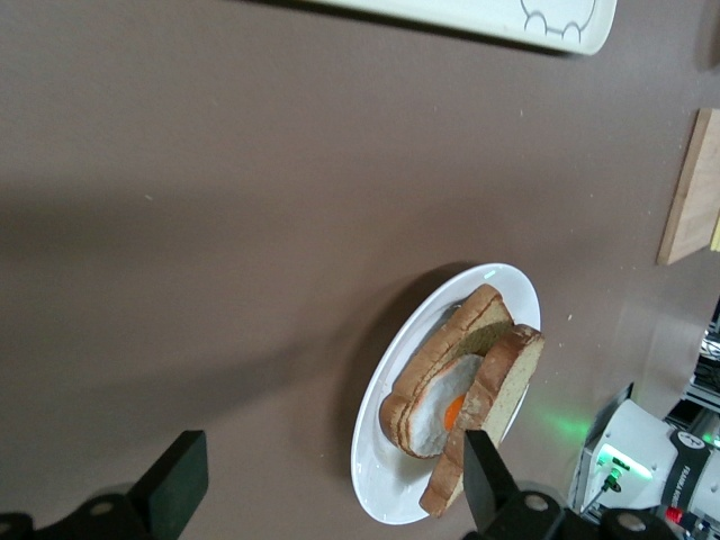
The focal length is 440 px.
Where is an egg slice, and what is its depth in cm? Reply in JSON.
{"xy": [435, 411], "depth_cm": 32.8}
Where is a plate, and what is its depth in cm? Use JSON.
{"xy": [390, 478], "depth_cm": 34.2}
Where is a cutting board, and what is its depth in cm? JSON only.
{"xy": [691, 225], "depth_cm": 73.2}
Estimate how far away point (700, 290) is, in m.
1.020
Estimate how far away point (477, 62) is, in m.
0.297
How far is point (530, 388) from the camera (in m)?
0.520
